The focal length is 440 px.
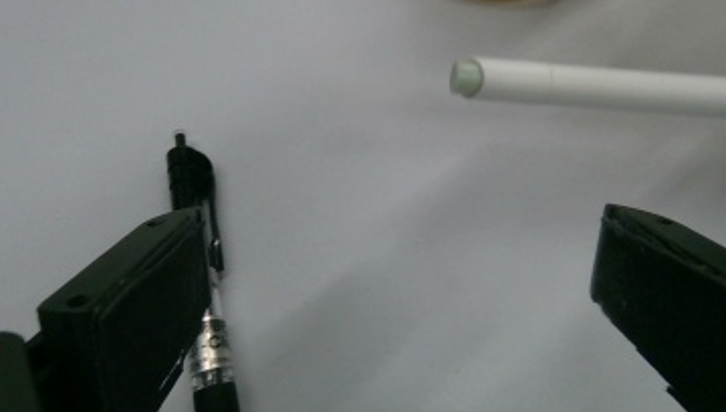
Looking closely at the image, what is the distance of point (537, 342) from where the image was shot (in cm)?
14.2

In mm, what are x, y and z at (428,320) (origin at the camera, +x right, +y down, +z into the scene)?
(21, 37, 144)

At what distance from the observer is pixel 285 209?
0.531ft

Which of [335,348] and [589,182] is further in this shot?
[589,182]

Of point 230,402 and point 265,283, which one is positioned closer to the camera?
point 230,402

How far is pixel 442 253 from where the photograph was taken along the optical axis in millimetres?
156

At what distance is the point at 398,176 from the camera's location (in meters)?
0.172

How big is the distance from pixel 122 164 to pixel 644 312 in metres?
0.172

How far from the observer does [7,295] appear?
0.457 ft

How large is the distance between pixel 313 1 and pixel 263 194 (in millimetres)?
119

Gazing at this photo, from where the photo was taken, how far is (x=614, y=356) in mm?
141

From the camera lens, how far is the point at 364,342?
0.139m

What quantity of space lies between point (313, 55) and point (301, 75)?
0.014 meters

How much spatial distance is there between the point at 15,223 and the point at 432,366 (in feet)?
0.500

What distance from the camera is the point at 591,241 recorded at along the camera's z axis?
0.162m

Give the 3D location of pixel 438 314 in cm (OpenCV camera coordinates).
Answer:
(2.5, 3.5, 14.5)

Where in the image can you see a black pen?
(218, 410)

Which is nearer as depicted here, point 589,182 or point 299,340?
point 299,340
